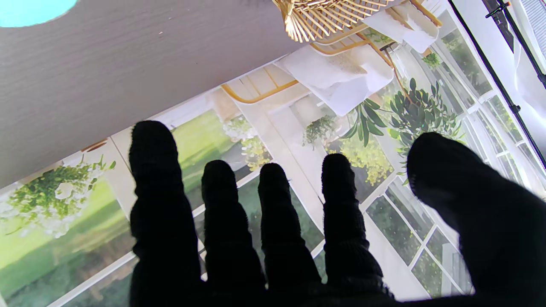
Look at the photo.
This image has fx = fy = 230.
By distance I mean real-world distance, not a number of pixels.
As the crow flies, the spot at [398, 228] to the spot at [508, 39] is 1.73 m.
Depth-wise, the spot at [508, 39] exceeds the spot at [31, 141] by 1.14 m.
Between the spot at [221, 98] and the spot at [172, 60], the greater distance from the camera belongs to the spot at [221, 98].
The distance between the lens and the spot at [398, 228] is 0.59 m.
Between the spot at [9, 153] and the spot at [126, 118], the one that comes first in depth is the spot at [9, 153].
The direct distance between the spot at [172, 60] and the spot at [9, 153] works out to 0.26 m.
